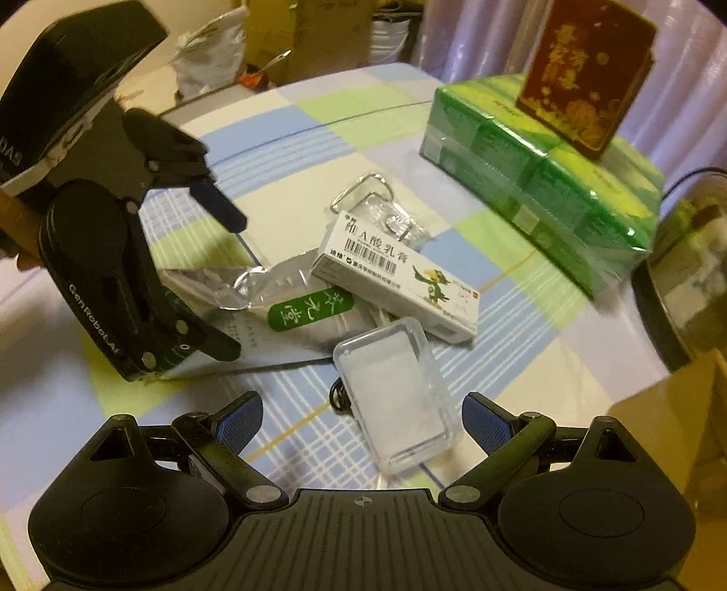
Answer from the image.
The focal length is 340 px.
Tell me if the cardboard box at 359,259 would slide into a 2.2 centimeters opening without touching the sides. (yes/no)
no
